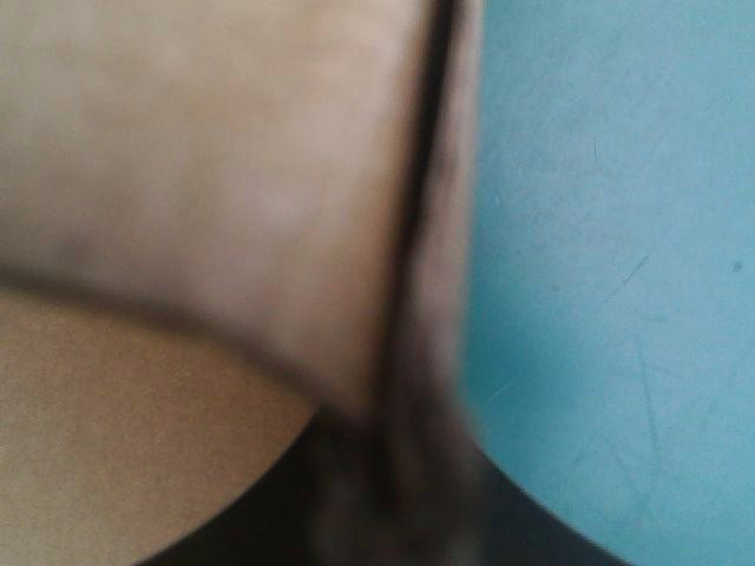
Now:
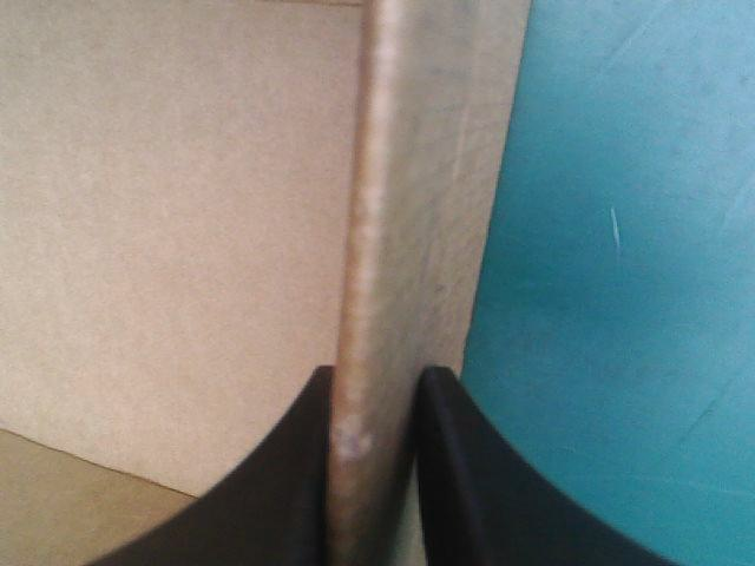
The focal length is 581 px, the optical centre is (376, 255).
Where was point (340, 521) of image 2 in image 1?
moved
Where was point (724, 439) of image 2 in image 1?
[650, 279]
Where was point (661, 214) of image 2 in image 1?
[624, 136]
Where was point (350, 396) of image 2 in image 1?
moved
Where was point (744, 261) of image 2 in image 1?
[668, 167]
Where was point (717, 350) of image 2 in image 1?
[649, 220]
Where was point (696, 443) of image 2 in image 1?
[633, 282]
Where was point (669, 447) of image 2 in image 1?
[616, 284]
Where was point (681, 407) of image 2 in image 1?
[625, 257]
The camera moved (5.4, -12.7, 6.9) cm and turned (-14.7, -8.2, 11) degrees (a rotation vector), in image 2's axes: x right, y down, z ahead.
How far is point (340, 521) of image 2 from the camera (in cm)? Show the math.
In image 1: it moved, so can't triangulate
Estimated depth ≈ 8.4 cm
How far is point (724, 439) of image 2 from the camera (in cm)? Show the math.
In image 1: (650, 279)
Lens distortion: small
Without the rotation = (650, 279) rotated by (14.7, 8.2, -11) degrees = (757, 55)
Parallax in y = 55 - 439 = -384 px
Pixels from centre = 55 - 255 = -200 px
Depth = (focal length · move down - pixels from centre · move ahead) / parallax = (581 · (-12.7) - (-200) · 6.9) / (-384) = (-7378.7 - (-1380)) / (-384) = -5998.7 / (-384) = 15.6 cm
